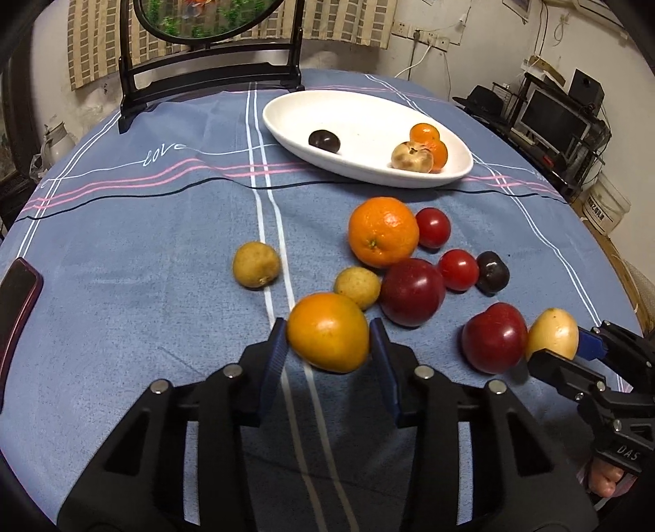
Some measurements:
hey which is further back, the red plum at (411,291) or the brownish fruit at (411,157)
=> the brownish fruit
Please report the distance between the lens and the dark plum at (324,140).
=> approx. 0.217 m
Which is closest to the camera between the white plate and the orange-yellow fruit at (327,331)?
=> the orange-yellow fruit
